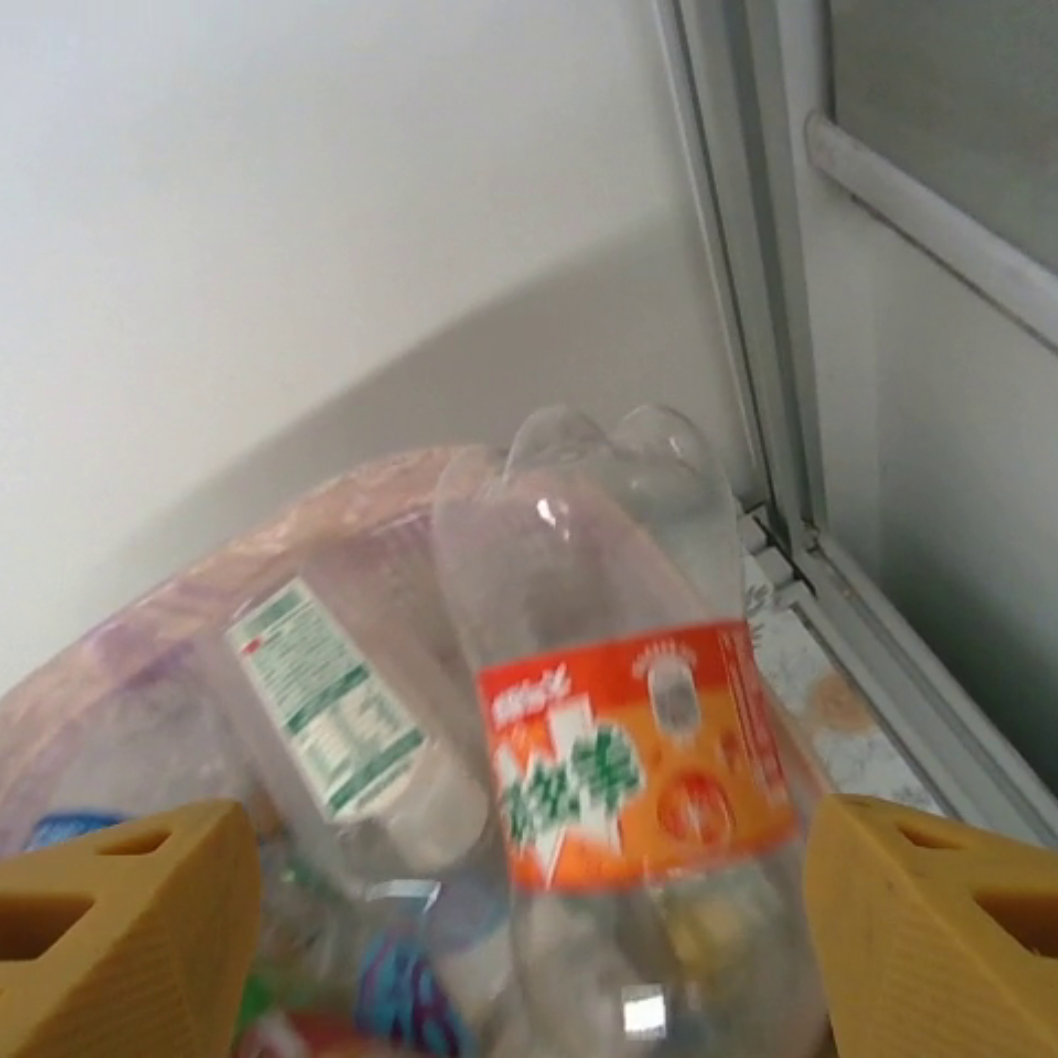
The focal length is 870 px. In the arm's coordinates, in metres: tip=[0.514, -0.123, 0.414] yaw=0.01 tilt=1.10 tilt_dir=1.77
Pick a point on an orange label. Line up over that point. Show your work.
Orange label: pixel (635, 772)
Where the gripper would land: (673, 950)
Offset right in the image ≈ -0.001 m
Offset up in the image ≈ 0.026 m
Image right, in the arm's axes = (cos(yaw), sin(yaw)) = (cos(0.01), sin(0.01)) = (1.000, 0.010)
Image up, in the arm's axes = (-sin(yaw), cos(yaw)) = (-0.010, 1.000)
Move = offset right × image right + offset up × image up = -0.001 × (1.000, 0.010) + 0.026 × (-0.010, 1.000) = (-0.001, 0.026) m
Goal = tip + move = (0.514, -0.123) + (-0.001, 0.026) = (0.513, -0.097) m
Length of the move = √((-0.001)² + 0.026²) = 0.026 m
Already lined up (within 0.02 m)? 0.026 ≥ 0.02, so no
